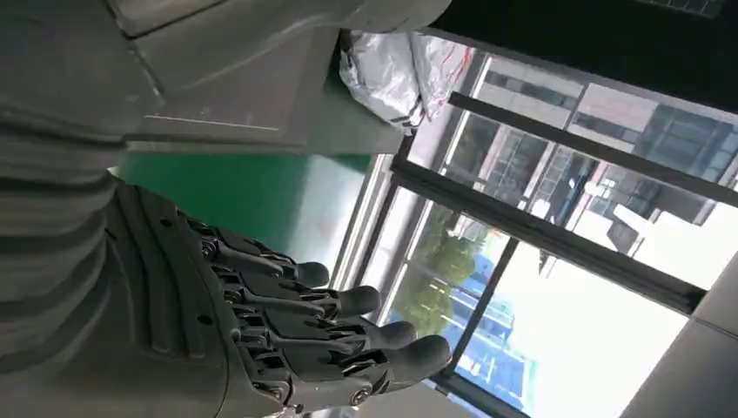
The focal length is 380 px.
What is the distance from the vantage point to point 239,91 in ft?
0.995

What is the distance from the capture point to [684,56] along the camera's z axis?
249 millimetres

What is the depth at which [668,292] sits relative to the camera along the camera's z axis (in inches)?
100.92

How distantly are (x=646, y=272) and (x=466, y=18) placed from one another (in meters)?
3.026

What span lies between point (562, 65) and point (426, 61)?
24.1 cm

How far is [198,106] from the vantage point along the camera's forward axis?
27.5 cm

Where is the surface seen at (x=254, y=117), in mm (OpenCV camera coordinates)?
(-103, -84, 333)

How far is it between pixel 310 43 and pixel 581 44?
0.230 metres

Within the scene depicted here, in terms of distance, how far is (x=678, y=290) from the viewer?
254.2 centimetres

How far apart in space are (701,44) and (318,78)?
0.309 metres

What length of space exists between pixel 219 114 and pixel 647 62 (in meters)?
0.314

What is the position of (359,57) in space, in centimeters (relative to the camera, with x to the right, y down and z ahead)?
(-1.2, -17.5, 42.3)

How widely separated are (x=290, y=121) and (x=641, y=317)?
312.5 centimetres

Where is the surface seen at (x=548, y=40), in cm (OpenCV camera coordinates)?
(13.4, -12.9, 28.0)

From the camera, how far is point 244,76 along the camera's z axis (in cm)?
30.1

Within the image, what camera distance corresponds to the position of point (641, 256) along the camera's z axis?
2.632m

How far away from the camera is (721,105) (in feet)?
0.800

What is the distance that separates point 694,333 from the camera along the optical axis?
2476mm
